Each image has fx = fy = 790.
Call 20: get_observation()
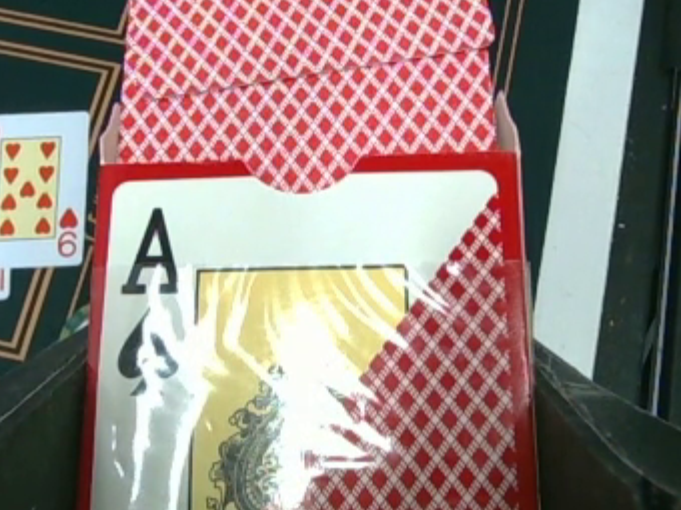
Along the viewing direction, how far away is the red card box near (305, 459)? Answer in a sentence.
I'd estimate 8 cm.
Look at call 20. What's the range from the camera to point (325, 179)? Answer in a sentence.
That's 12 cm.
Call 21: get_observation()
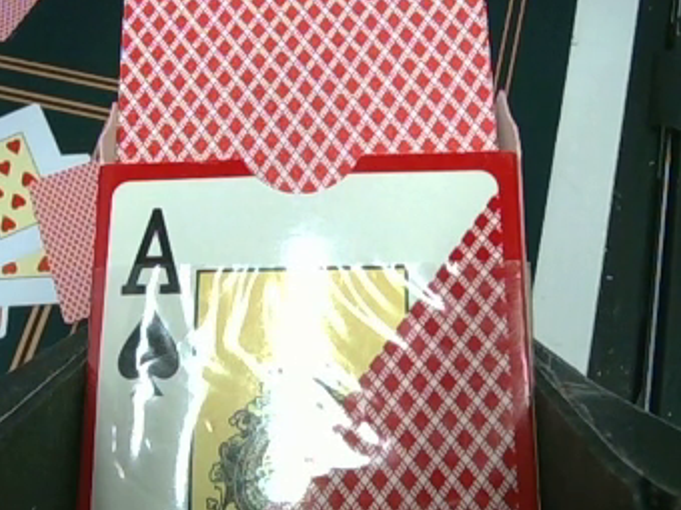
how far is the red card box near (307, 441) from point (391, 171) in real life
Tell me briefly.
5 cm or so.
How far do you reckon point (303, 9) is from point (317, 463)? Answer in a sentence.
They're about 8 cm apart.
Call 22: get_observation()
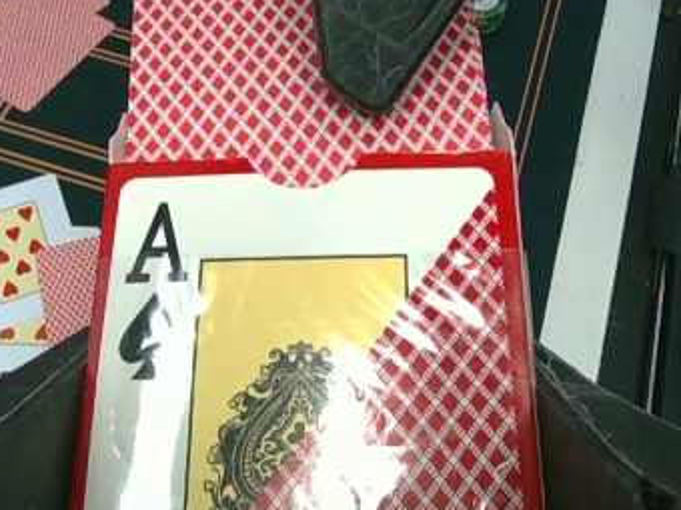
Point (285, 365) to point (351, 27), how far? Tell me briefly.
6 cm
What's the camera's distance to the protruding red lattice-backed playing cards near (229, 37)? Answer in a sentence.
It's 14 cm away.
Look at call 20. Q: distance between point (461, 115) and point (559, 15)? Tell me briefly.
36 cm or so.
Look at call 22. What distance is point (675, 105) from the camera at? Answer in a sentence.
Its depth is about 52 cm.
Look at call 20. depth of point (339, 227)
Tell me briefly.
Approximately 12 cm.
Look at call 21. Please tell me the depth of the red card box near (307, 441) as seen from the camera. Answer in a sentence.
The depth is 9 cm.
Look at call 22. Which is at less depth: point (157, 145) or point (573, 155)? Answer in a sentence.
The nearer one is point (157, 145).
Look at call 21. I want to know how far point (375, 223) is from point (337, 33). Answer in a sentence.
I get 4 cm.
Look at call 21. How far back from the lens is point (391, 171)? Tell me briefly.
About 12 cm.
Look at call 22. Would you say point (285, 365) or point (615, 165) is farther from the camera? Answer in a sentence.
It's point (615, 165).
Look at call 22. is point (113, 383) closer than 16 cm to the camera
Yes
